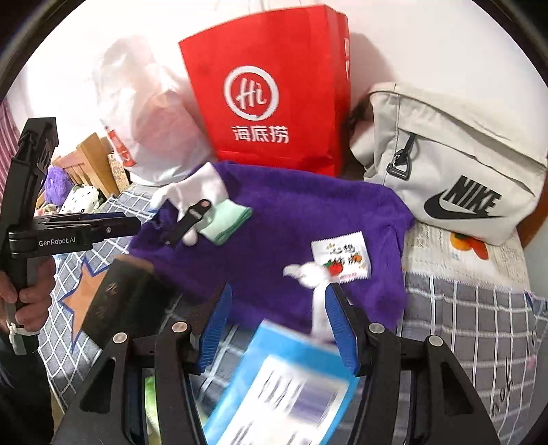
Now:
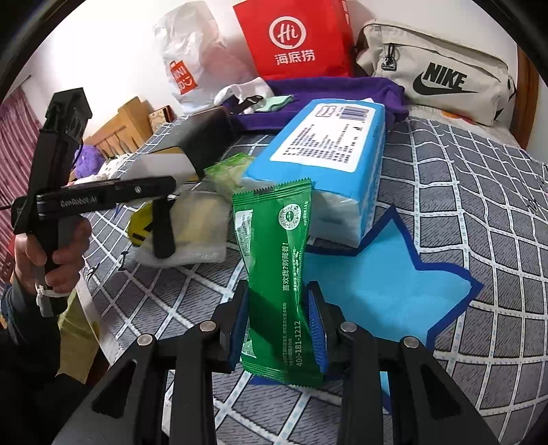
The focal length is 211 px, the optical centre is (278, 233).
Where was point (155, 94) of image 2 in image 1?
hidden
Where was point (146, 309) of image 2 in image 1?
out of view
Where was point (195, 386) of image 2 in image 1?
on the gripper
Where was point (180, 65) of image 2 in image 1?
[113, 135]
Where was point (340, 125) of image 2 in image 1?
[284, 434]
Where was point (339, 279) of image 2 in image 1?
out of view
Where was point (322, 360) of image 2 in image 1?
on the gripper
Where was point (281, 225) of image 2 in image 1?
out of view
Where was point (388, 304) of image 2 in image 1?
out of view
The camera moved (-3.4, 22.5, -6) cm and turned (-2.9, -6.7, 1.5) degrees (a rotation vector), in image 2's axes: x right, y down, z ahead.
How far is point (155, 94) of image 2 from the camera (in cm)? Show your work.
In image 1: hidden, so can't triangulate
Estimated depth: about 69.2 cm
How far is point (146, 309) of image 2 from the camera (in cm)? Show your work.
In image 1: out of view, so can't triangulate
Estimated depth: about 16.4 cm
